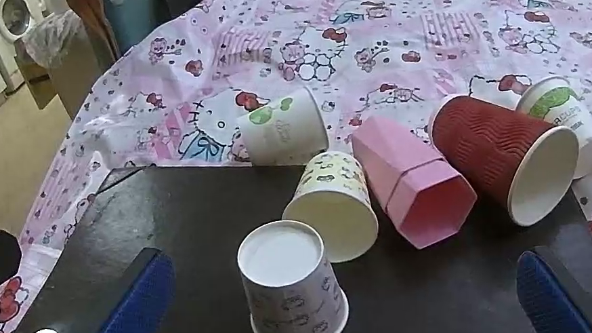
Q: Between the cream printed cup at pixel (x=299, y=310) and the small printed paper cup at pixel (x=284, y=132), what's closest to the camera? Answer in JSON.
A: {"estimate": "cream printed cup"}
Q: How wide should I open the fingers to get around the small printed paper cup at pixel (x=284, y=132)? Use m. Answer in JSON.
A: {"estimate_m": 0.08}
